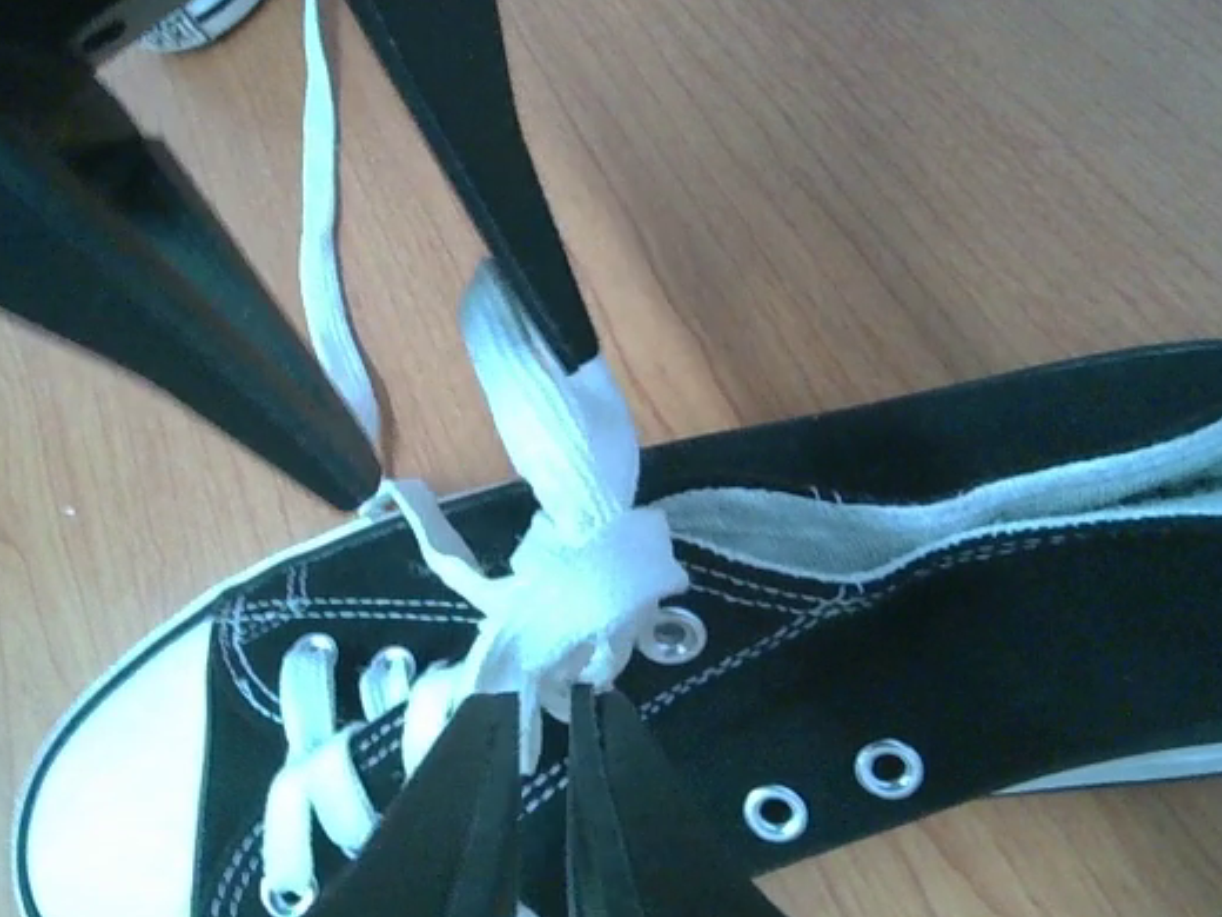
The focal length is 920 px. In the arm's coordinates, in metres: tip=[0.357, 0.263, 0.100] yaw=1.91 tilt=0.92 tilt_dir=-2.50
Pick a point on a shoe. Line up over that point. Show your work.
Shoe: at (962, 593)
Going straight down, the gripper lands at: (716, 779)
Error right in the image ≈ 0.044 m
Error up in the image ≈ 0.022 m
Image right, in the arm's axes = (cos(yaw), sin(yaw)) = (cos(1.91), sin(1.91)) = (-0.333, 0.943)
Image up, in the arm's axes = (-sin(yaw), cos(yaw)) = (-0.943, -0.333)
Move = error right · image right + error up · image up = 0.044 · (-0.333, 0.943) + 0.022 · (-0.943, -0.333) = (-0.035, 0.034) m
Target = tip + move = (0.357, 0.263) + (-0.035, 0.034) = (0.322, 0.297) m
Length of the move = √((-0.035)² + 0.034²) = 0.049 m
Lined up to begin with (within 0.02 m)? 0.049 ≥ 0.02, so no
